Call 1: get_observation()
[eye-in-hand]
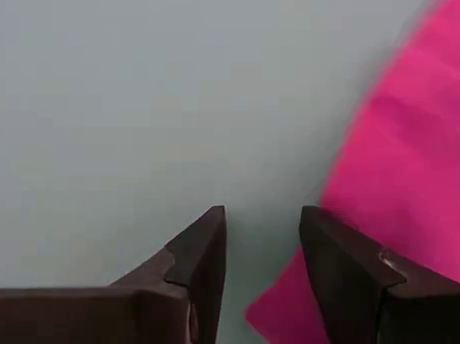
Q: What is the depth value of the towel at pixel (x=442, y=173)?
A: 11.3 cm
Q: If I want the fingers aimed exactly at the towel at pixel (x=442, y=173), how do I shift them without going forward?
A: right: 6.3 cm and up: 1.5 cm
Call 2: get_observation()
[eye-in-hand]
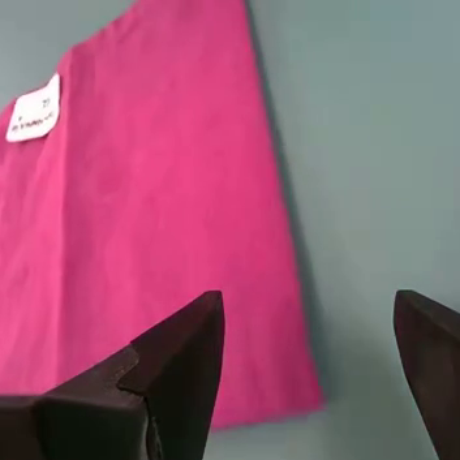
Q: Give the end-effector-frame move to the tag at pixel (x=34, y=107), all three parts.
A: left: 17.2 cm, up: 4.2 cm and forward: 20.3 cm
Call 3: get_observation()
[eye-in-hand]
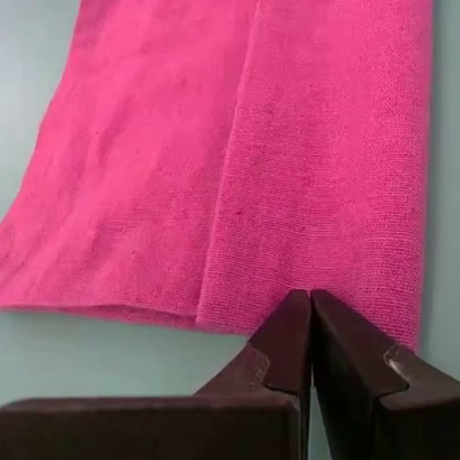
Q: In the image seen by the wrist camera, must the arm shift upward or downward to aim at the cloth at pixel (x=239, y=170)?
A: up
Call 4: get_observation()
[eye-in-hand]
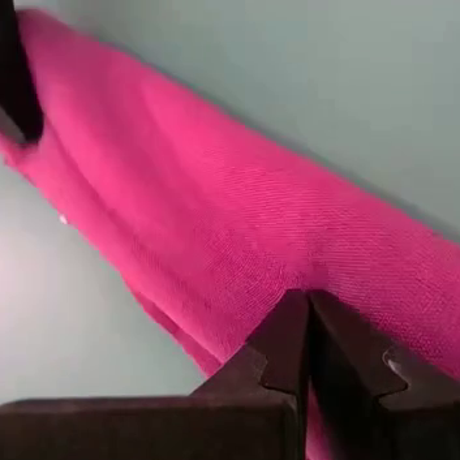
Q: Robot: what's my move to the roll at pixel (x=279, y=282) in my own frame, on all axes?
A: left: 0.8 cm, up: 0.7 cm and forward: 0.3 cm
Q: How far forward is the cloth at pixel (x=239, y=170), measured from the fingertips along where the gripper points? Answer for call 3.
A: 3.5 cm
